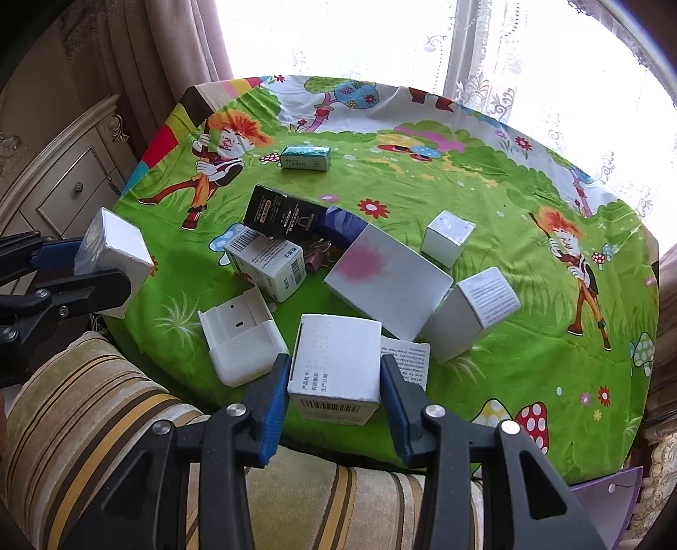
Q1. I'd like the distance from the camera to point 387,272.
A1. 20.8 centimetres

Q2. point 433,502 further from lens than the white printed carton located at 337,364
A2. no

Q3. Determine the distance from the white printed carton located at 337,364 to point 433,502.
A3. 7.1 centimetres

